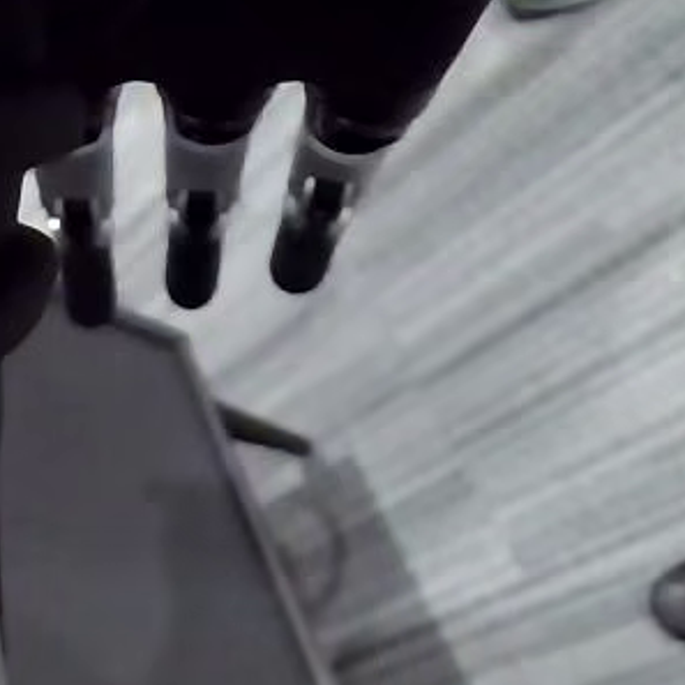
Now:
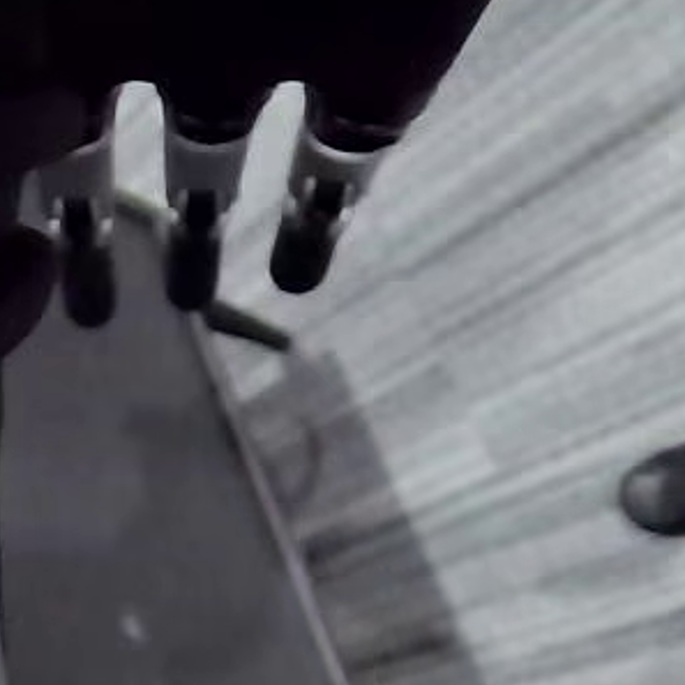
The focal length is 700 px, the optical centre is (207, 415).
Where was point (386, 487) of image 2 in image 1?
[412, 592]
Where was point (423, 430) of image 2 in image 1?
[447, 535]
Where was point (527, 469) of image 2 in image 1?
[554, 576]
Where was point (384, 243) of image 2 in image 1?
[398, 355]
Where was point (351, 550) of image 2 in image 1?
[379, 656]
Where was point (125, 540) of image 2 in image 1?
[162, 659]
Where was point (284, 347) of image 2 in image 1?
[304, 452]
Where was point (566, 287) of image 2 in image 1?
[581, 397]
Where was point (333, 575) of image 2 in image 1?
[361, 682]
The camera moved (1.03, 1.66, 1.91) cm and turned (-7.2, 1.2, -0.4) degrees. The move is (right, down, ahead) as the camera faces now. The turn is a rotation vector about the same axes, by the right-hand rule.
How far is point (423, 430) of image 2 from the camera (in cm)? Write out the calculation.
Same point in image 1: (447, 535)
Lens distortion: small
Without the rotation = (447, 535) rotated by (7.2, -1.2, 0.4) degrees = (427, 447)
Disparity in y = 447 − 430 = 17 px
Pixels from centre = 447 − 415 = 32 px
Depth = (focal length × move down − pixels from centre × move ahead) / disparity = (700 × 1.66 − 32 × 1.91) / 17 = (1162 − 61.12) / 17 = 1100.88 / 17 = 64.8 cm
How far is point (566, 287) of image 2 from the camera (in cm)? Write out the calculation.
Same point in image 1: (581, 397)
Lens distortion: small
Without the rotation = (581, 397) rotated by (7.2, -1.2, 0.4) degrees = (567, 311)
Disparity in y = 311 − 287 = 24 px
Pixels from centre = 311 − 415 = -104 px
Depth = (focal length × move down − pixels from centre × move ahead) / disparity = (700 × 1.66 − (-104) × 1.91) / 24 = (1162 − (-198.64)) / 24 = 1360.64 / 24 = 56.7 cm
